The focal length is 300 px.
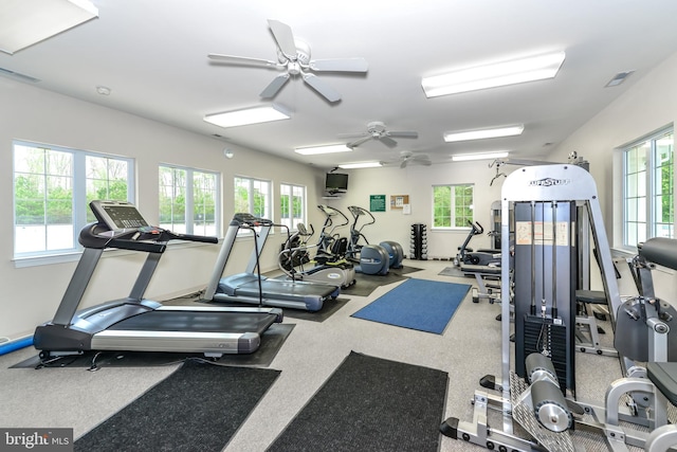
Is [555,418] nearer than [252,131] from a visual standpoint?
Yes

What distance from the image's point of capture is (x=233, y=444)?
1750mm

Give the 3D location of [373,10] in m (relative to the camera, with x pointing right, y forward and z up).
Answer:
(0.24, 2.02, 1.46)

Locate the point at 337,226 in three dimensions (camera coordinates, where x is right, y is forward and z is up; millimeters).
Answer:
(-16, 8898, 0)

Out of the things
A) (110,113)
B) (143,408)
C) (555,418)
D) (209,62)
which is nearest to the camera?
(555,418)

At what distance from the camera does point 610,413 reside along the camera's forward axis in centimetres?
171

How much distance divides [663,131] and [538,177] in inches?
80.9

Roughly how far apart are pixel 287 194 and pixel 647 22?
6537 mm

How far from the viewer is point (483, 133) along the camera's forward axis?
4.98m

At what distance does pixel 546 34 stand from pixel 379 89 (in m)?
1.52

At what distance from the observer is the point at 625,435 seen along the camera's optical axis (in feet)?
5.46

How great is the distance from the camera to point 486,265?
4.97 meters

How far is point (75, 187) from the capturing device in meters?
3.62

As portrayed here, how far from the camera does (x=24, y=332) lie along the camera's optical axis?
123 inches

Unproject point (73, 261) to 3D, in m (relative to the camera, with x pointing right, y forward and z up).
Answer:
(-3.12, 3.53, -0.42)

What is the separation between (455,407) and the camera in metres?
2.09

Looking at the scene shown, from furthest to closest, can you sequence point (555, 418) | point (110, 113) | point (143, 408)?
point (110, 113), point (143, 408), point (555, 418)

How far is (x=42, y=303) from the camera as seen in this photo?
327 cm

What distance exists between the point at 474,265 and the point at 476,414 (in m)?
3.39

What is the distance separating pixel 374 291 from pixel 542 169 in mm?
3524

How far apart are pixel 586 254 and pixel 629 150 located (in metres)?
1.47

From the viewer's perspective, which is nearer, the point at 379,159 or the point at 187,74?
the point at 187,74

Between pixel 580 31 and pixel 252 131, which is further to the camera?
pixel 252 131
